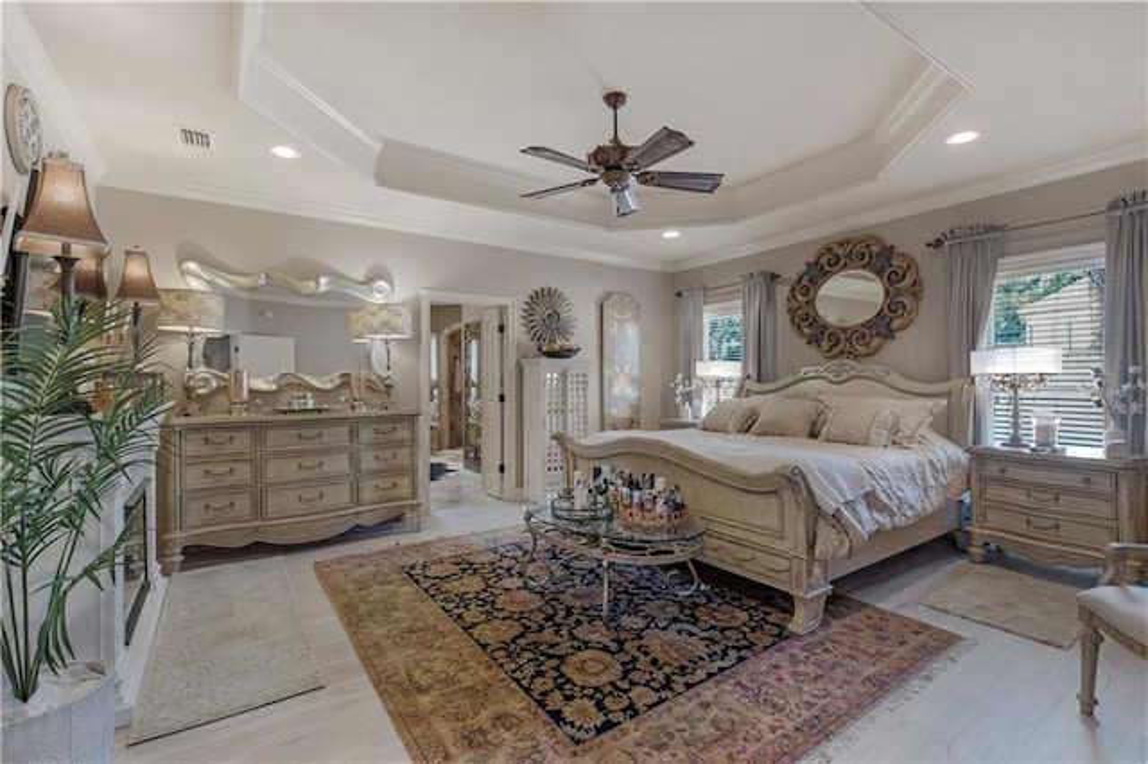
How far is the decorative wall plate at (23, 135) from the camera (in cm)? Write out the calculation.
Opposite edges: (16, 83), (27, 175)
Actual size ≈ 39.9 cm
Apparent size = √((27 − 16)² + (175 − 83)²) = 93 px
Focal length ≈ 540 px
Depth = focal length × actual size / apparent size = 540 × 39.9 / 93 = 231.7 cm
